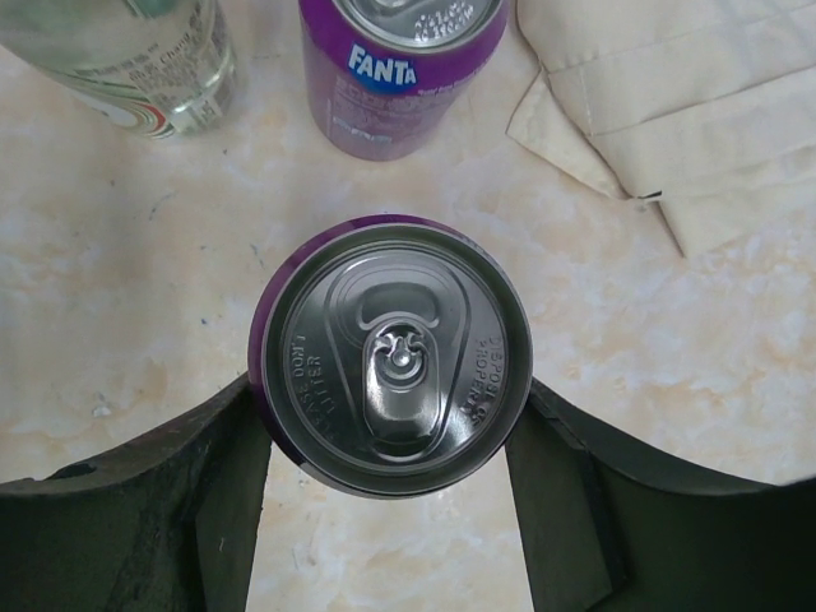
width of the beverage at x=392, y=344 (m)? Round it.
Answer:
Approximately 0.06 m
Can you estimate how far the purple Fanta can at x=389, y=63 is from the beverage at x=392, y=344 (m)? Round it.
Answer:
Approximately 0.09 m
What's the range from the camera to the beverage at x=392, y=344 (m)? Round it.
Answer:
Approximately 0.10 m
